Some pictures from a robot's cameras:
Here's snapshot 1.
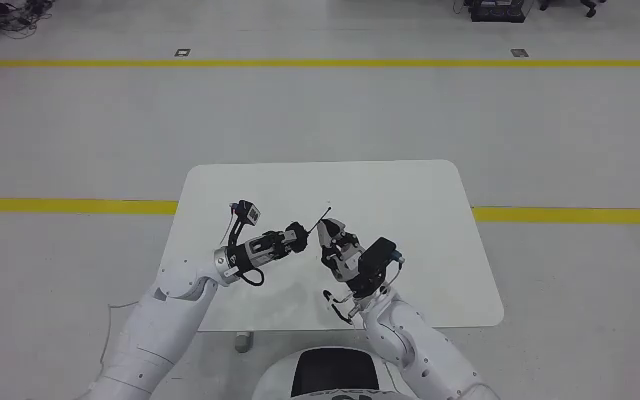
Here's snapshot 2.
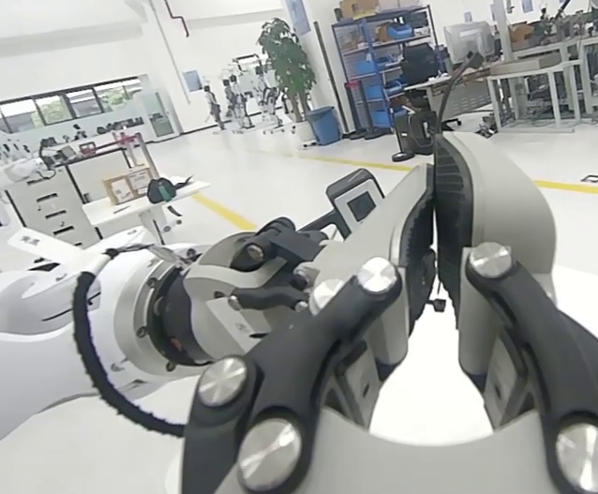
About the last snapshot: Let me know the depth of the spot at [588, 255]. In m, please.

1.72

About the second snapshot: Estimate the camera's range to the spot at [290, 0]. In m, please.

4.81

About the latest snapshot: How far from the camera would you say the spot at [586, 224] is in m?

1.92

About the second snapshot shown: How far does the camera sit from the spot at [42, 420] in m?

2.29

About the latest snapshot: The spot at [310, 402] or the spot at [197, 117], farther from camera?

spot at [197, 117]

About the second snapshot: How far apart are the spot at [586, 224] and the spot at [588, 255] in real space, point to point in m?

0.30

